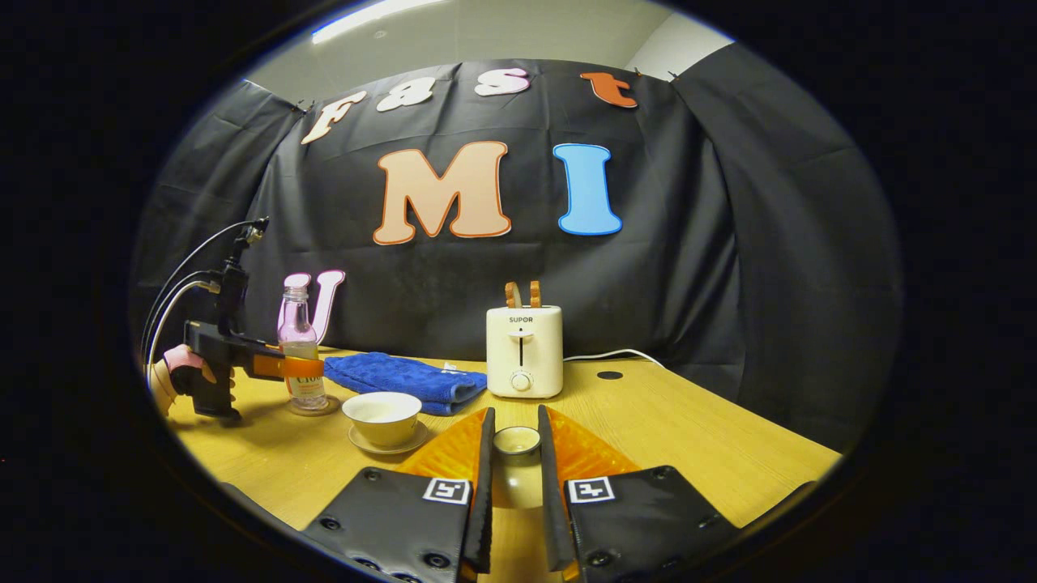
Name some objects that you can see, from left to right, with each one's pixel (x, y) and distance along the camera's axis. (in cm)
decorative letter: [328, 281], 68.1 cm
white bowl: [383, 419], 24.1 cm
blue towel: [441, 392], 35.0 cm
decorative letter: [471, 178], 64.6 cm
white toaster: [524, 355], 41.1 cm
decorative letter: [589, 213], 64.0 cm

